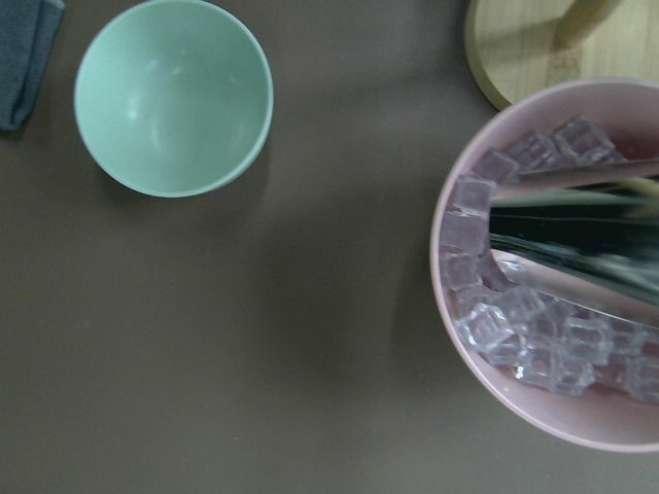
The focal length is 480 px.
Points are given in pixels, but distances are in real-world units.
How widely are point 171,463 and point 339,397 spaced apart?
137 millimetres

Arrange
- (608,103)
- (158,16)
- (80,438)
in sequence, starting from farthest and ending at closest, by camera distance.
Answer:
(80,438), (158,16), (608,103)

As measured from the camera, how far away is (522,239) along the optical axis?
254 millimetres

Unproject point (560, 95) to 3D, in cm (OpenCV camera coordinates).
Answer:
(12.0, -7.9, 24.8)

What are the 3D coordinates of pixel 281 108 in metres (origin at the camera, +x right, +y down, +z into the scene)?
(-0.038, -0.106, 0.369)

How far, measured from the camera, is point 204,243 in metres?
0.367

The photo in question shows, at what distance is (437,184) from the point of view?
0.359 metres

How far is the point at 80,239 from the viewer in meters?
0.374

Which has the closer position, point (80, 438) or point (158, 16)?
point (158, 16)

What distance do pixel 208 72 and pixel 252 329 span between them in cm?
20.1

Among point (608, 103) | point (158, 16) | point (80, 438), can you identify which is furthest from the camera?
point (80, 438)

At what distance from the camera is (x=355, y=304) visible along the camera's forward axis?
358mm

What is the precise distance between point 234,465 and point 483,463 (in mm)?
183

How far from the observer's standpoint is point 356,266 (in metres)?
0.359

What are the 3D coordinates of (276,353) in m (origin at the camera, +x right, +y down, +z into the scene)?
(-0.041, 0.082, 0.359)

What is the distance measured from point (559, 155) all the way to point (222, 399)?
0.933ft

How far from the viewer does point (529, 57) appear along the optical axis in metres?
0.347

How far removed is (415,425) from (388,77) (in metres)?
0.262

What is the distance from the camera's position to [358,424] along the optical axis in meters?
0.352

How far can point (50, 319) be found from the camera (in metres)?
0.371

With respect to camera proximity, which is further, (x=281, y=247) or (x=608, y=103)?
(x=281, y=247)

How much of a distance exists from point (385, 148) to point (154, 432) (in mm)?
278

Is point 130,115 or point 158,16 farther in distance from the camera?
point 130,115
